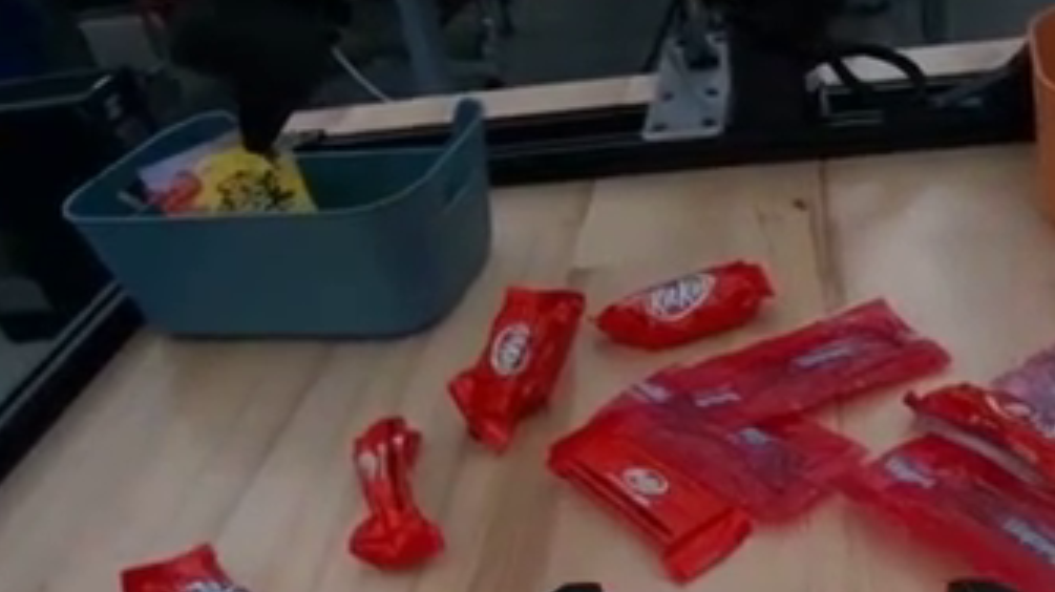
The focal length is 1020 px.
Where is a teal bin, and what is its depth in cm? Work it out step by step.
Position in the image: (360, 269)
Endpoints: (87, 236), (490, 216)
Apparent span = sqrt((490 - 87)^2 + (236 - 216)^2) = 403 px
Physical span ≈ 20.0 cm
Depth = focal length * physical span / apparent span = 1020 * 20.0 / 403 = 50.6 cm
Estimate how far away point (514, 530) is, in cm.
39.9
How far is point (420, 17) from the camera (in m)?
2.647
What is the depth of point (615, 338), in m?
0.491
